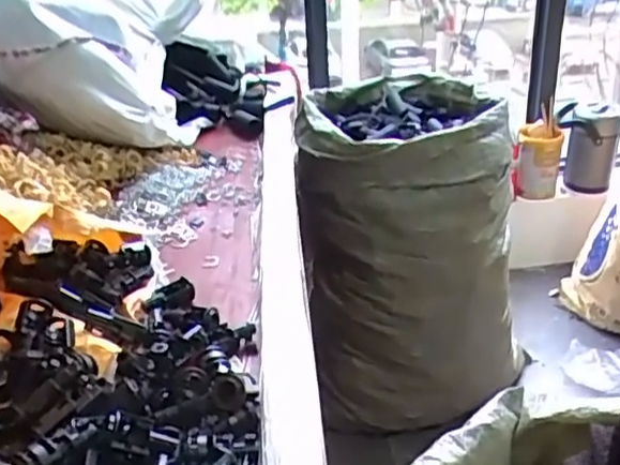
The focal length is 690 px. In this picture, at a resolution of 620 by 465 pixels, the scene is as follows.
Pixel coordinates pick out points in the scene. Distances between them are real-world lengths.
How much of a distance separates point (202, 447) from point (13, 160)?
54.4cm

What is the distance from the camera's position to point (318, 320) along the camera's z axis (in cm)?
129.3

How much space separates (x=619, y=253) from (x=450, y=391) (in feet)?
1.566

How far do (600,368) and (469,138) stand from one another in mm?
766

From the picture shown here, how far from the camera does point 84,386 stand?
520 mm

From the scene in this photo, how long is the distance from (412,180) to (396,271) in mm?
170

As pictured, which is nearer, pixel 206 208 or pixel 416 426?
pixel 206 208

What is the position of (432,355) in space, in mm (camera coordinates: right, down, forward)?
(229, 230, 1287)

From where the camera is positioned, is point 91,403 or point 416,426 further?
point 416,426

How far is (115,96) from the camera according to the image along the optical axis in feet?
3.385

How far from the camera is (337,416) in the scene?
1435 millimetres

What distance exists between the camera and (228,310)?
69.7 cm

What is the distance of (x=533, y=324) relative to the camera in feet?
5.614

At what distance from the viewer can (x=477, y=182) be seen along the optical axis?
1.108 meters

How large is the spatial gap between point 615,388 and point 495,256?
1.752 feet

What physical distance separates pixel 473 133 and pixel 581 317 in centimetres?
82.3

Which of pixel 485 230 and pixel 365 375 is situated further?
pixel 365 375

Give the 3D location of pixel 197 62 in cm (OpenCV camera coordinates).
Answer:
(-21.0, -31.7, 130.4)

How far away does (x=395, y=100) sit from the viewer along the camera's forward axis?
1.364 metres

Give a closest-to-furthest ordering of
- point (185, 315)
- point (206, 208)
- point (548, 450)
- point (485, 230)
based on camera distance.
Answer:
point (185, 315) < point (548, 450) < point (206, 208) < point (485, 230)

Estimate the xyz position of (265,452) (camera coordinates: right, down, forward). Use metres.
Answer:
(-0.032, 0.158, 0.498)

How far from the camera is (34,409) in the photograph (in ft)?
1.653

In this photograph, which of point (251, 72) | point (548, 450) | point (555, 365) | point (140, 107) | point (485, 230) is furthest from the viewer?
point (555, 365)
